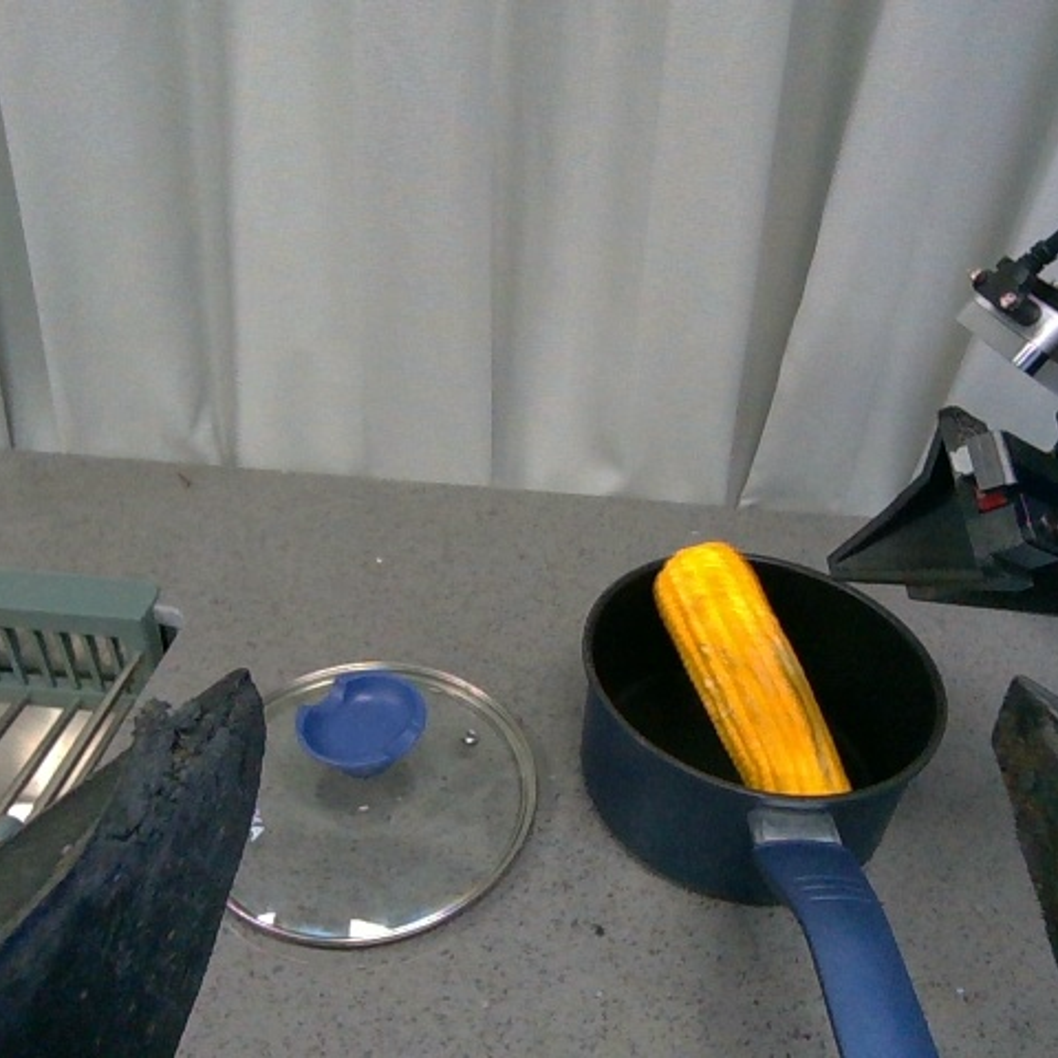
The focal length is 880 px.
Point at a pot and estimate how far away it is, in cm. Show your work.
Location: (726, 838)
Edge pixels: (594, 802), (894, 808)
Size in the image = √((894 - 594)² + (808 - 802)²) = 300 px
Physical size ≈ 13.5 cm
Distance = focal length × physical size / size in the image = 880 × 13.5 / 300 = 39.6 cm
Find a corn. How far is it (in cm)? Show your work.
Location: (741, 662)
Edge pixels: (701, 700), (794, 655)
Size in the image = √((794 - 701)² + (700 - 655)²) = 103 px
Physical size ≈ 4.7 cm
Distance = focal length × physical size / size in the image = 880 × 4.7 / 103 = 40.2 cm
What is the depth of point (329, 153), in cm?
56.7
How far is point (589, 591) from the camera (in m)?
0.60
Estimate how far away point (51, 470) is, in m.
0.69
